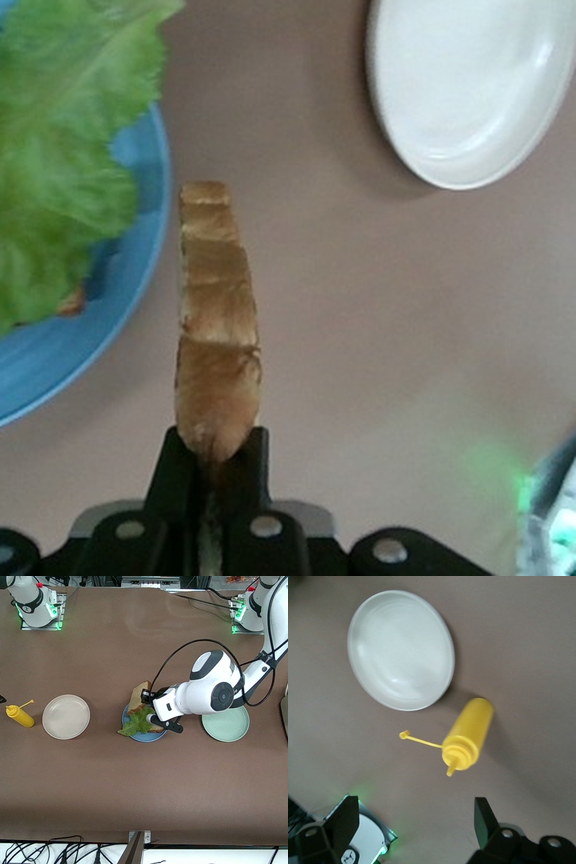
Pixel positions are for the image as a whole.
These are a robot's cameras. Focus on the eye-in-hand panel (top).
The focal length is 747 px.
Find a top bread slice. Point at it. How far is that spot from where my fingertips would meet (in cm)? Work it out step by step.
Where the fingertips would meet: at (214, 470), depth ≈ 16.4 cm
Top bread slice: at (218, 325), depth ≈ 15.2 cm
Ahead = object depth − fingertip depth = 15.2 − 16.4 = -1.2 cm
Right of the fingertips ≈ 0.1 cm
Down from the fingertips ≈ -3.4 cm
Total distance = √(ahead² + right² + down²) = √((-1.2)² + 0.1² + (-3.4)²) = 3.6 cm
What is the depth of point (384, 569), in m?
0.105
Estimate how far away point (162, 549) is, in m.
0.114
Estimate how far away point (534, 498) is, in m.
0.733
